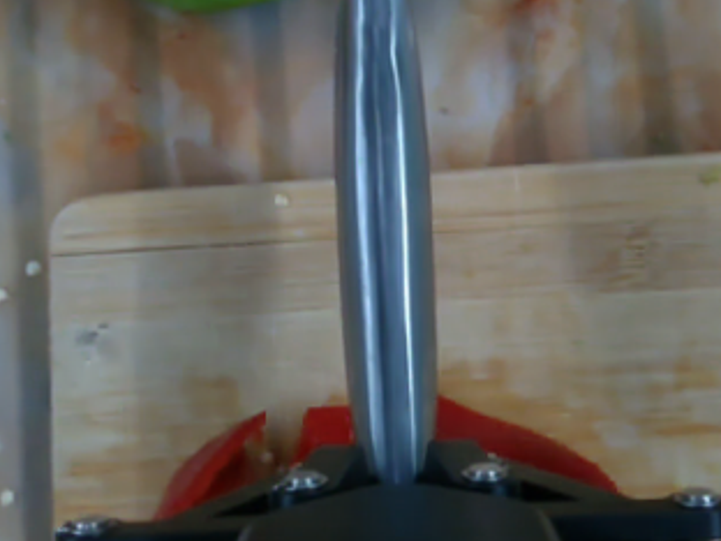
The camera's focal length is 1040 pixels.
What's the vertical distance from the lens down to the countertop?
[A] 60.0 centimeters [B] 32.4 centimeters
B
